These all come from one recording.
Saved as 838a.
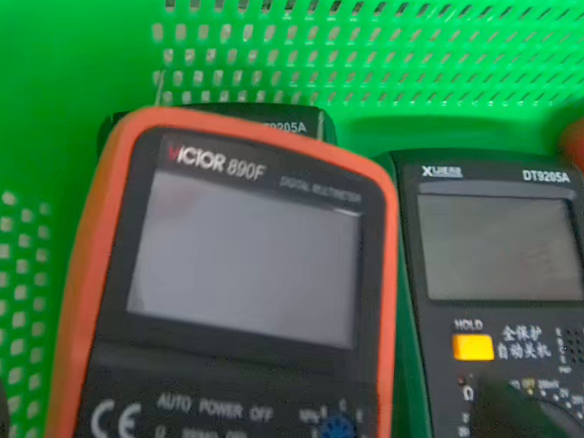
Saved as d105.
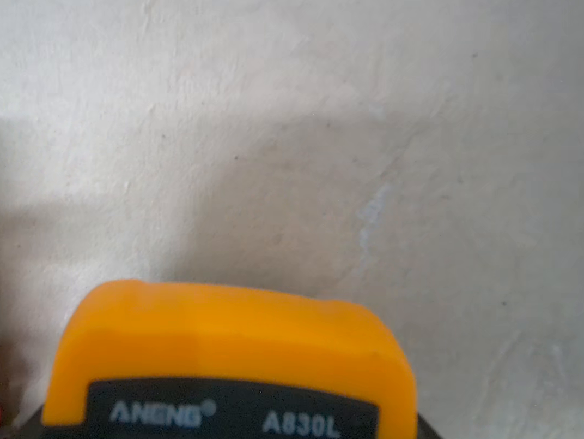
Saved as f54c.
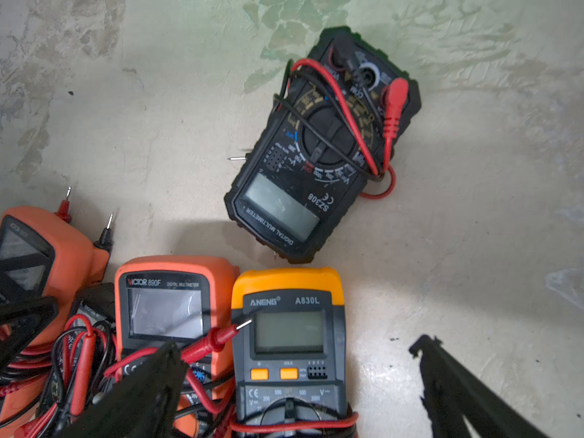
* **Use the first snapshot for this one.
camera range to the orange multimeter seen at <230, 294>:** 4.3 inches
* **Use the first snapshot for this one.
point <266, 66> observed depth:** 6.5 inches
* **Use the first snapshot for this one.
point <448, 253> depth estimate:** 7.0 inches
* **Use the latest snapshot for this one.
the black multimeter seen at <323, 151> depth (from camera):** 5.4 inches
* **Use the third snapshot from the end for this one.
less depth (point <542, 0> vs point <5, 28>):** point <5, 28>
